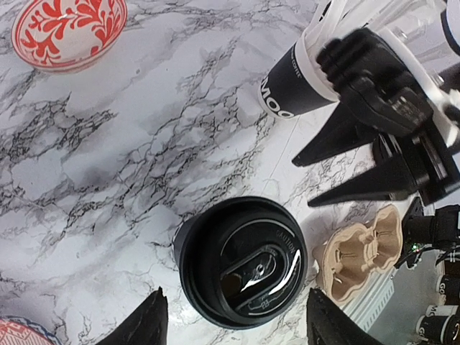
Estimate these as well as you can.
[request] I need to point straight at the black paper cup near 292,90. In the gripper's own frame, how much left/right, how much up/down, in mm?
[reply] 60 to the right; 71 up
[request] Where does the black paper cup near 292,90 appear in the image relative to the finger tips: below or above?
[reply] above
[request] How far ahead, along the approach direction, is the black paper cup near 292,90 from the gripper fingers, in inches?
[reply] 7.6
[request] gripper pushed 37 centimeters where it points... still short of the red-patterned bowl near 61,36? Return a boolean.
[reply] false
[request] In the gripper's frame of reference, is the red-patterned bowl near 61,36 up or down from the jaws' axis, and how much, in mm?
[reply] 148 up
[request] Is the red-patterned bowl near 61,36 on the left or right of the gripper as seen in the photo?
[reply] left
